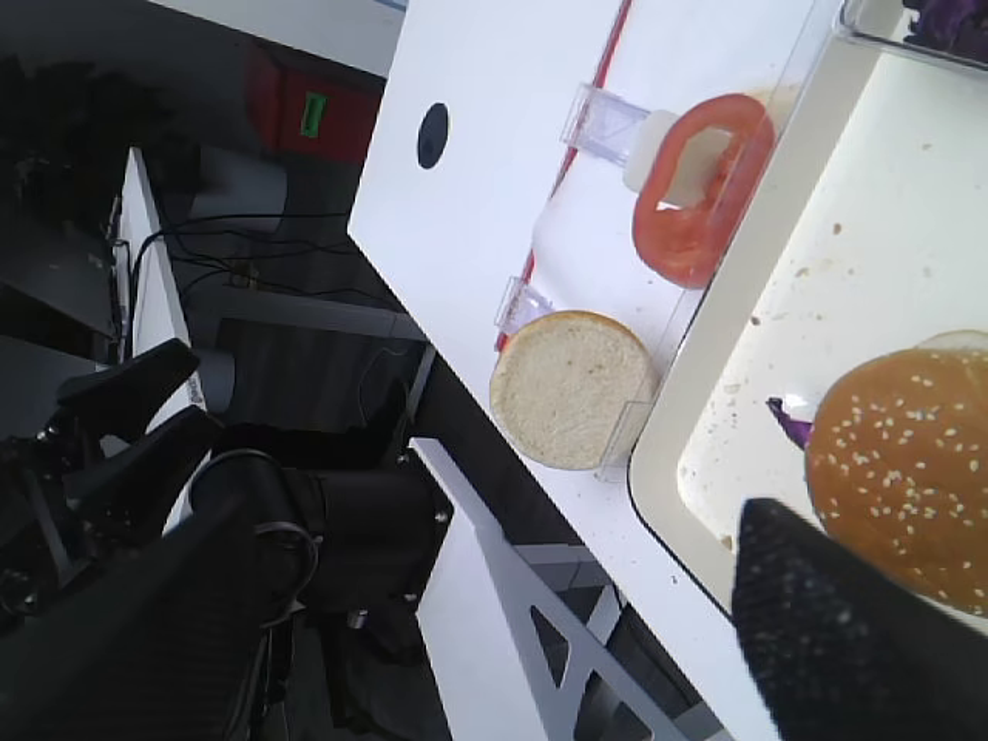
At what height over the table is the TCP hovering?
approx. 22.4 centimeters
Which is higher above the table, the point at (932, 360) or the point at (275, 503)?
the point at (275, 503)
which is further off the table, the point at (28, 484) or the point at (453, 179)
the point at (28, 484)
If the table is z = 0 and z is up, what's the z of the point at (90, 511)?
approx. 25.0 centimeters
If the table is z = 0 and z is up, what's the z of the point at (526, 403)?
approx. 6.6 centimeters
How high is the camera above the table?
approx. 29.1 centimeters
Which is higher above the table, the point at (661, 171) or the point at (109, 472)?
the point at (109, 472)
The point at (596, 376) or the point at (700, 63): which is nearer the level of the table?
the point at (700, 63)
